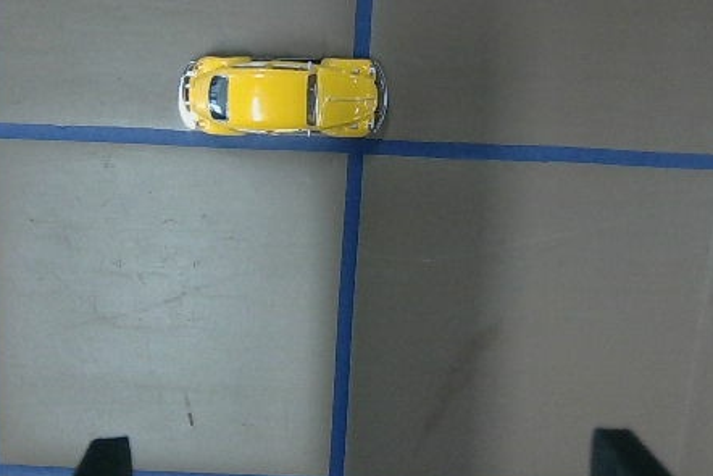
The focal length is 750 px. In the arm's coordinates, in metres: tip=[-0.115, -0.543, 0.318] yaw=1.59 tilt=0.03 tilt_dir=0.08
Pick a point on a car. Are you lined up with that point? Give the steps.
Car: at (231, 96)
Where the gripper would land: (319, 199)
Error right in the image ~ -0.051 m
Error up in the image ~ 0.069 m
Image right, in the arm's axes = (cos(yaw), sin(yaw)) = (cos(1.59), sin(1.59)) = (-0.019, 1.000)
Image up, in the arm's axes = (-sin(yaw), cos(yaw)) = (-1.000, -0.019)
Move = error right * image right + error up * image up = -0.051 * (-0.019, 1.000) + 0.069 * (-1.000, -0.019) = (-0.068, -0.052) m
New position = tip + move = (-0.115, -0.543) + (-0.068, -0.052) = (-0.183, -0.595) m
Distance to move = sqrt((-0.068)**2 + (-0.052)**2) = 0.086 m
Lined up (within 0.02 m)? 0.086 >= 0.02, so no
